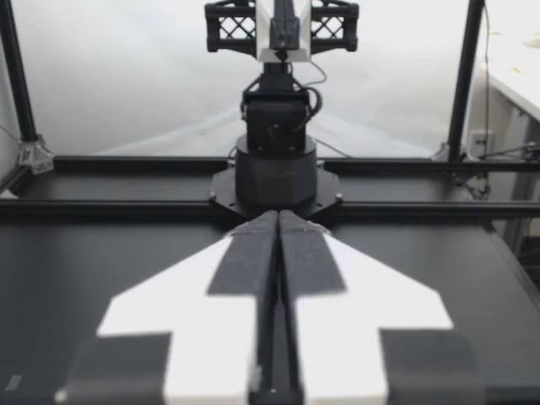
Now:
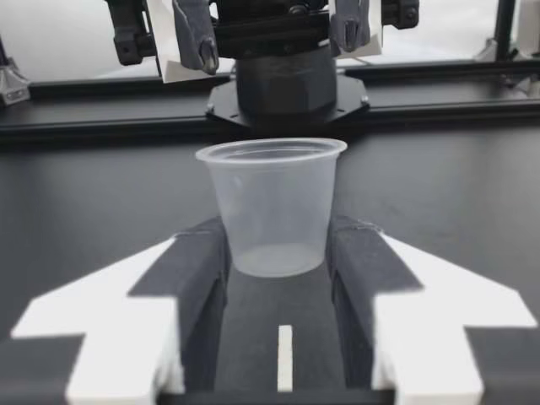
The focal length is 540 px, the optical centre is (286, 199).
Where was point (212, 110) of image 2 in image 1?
[214, 197]
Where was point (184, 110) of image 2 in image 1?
[189, 191]
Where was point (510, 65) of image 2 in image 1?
[460, 165]
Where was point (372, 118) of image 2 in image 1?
[345, 211]
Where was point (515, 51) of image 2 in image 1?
[464, 154]
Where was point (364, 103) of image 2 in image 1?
[338, 199]
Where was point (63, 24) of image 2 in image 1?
[85, 106]
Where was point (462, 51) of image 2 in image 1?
[422, 150]
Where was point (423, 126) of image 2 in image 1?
[385, 220]
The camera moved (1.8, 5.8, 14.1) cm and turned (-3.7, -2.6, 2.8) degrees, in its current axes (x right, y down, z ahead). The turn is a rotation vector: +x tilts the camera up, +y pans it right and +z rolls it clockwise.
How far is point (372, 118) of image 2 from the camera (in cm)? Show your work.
In image 1: (345, 211)
Lens distortion: small
Corrected for the turn = (345, 211) rotated by (3.7, 2.6, -2.8) degrees = (370, 173)
Disparity in y = 173 - 118 = 55 px
Pixels from centre = 173 - 199 = -26 px
Depth = (focal length * move down - pixels from centre * move ahead) / disparity = (540 * 5.8 - (-26) * 14.1) / 55 = (3132 - (-366.6)) / 55 = 3498.6 / 55 = 63.6 cm
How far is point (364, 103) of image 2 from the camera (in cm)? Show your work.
In image 1: (338, 199)
Lens distortion: small
Corrected for the turn = (338, 199) rotated by (3.7, 2.6, -2.8) degrees = (362, 161)
Disparity in y = 161 - 103 = 58 px
Pixels from centre = 161 - 199 = -38 px
Depth = (focal length * move down - pixels from centre * move ahead) / disparity = (540 * 5.8 - (-38) * 14.1) / 58 = (3132 - (-535.8)) / 58 = 3667.8 / 58 = 63.2 cm
